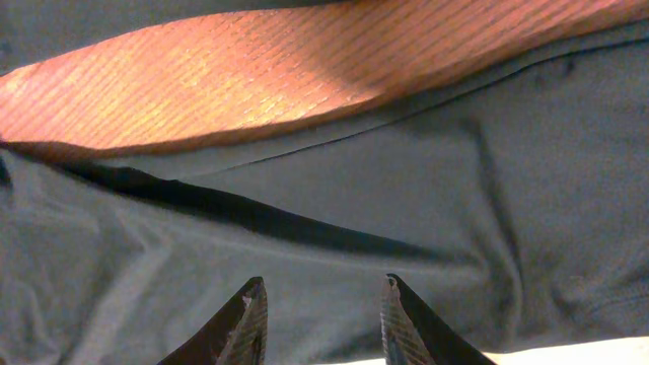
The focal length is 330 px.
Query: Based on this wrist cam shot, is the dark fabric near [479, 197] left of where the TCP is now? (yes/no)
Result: No
